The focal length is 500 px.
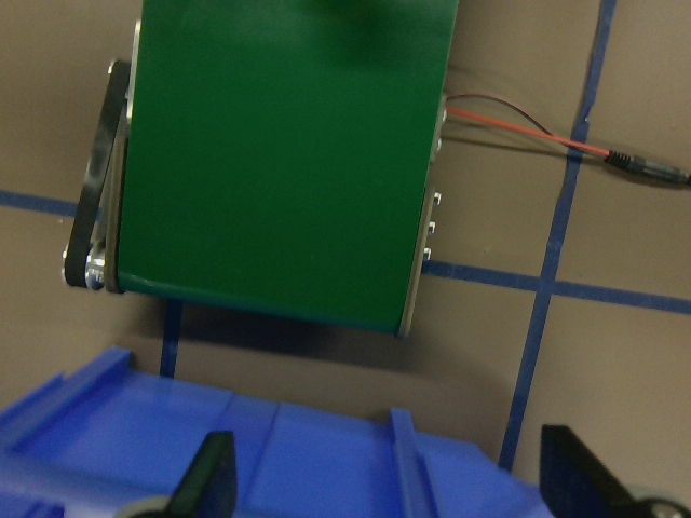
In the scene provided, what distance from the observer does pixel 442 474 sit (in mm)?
281

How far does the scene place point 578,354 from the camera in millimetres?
332

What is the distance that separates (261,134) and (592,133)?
208 mm

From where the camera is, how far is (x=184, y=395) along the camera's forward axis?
1.027 ft

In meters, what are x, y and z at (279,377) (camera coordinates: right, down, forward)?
(-0.049, 0.082, 0.335)

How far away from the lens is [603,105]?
0.311 metres

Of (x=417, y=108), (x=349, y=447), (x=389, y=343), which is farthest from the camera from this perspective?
(x=389, y=343)

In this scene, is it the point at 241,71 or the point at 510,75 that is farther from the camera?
the point at 510,75

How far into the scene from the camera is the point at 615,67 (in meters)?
0.308

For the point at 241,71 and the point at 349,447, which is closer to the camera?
the point at 241,71

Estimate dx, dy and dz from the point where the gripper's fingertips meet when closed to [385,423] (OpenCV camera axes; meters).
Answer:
(0.012, 0.054, 0.178)

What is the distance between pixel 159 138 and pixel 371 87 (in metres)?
0.107

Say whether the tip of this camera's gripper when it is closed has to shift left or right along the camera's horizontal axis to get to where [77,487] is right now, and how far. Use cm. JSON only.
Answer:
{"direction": "left", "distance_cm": 12.1}

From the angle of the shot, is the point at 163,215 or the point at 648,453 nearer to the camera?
the point at 163,215

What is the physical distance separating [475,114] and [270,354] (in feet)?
0.668

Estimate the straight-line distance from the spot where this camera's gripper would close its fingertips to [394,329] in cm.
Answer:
10.1

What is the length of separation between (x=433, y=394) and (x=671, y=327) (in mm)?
163

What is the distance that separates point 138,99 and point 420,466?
0.237 metres

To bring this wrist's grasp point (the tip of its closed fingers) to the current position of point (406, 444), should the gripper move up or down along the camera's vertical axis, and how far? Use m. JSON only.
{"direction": "down", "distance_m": 0.050}

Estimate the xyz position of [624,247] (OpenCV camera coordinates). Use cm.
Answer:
(17.6, -0.5, 32.2)

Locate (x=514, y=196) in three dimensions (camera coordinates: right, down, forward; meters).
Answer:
(0.104, -0.037, 0.319)

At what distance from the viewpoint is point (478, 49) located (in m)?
0.307

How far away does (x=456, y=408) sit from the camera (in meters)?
0.337

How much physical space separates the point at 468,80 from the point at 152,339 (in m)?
0.264

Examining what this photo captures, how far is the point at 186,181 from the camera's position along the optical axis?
24.7 centimetres

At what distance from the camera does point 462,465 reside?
303mm

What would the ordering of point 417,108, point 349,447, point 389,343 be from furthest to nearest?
point 389,343 > point 349,447 > point 417,108
